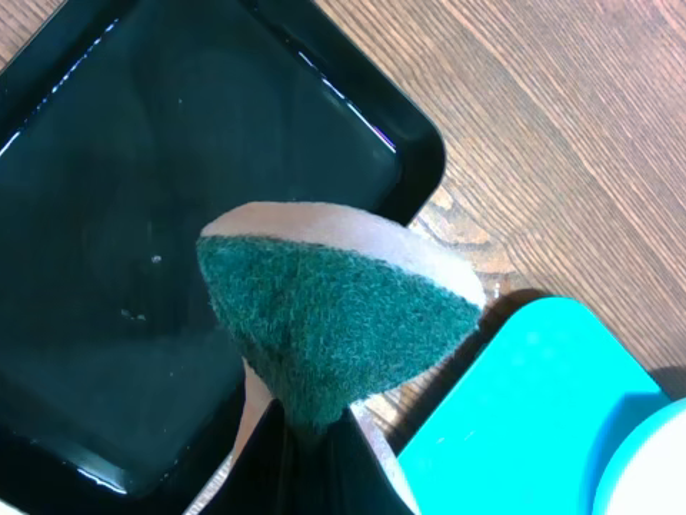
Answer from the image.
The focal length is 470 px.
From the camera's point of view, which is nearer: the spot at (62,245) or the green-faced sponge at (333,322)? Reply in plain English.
The green-faced sponge is closer to the camera.
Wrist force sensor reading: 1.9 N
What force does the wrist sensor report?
1.9 N
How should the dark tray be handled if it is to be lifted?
It should be grasped firmly by its raised rim and kept level.
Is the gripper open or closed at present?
The gripper is closed around the item that it is holding.
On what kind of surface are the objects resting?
A wood-grain surface
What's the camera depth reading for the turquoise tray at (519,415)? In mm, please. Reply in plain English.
The camera is 334 millimeters from the turquoise tray at (519,415).
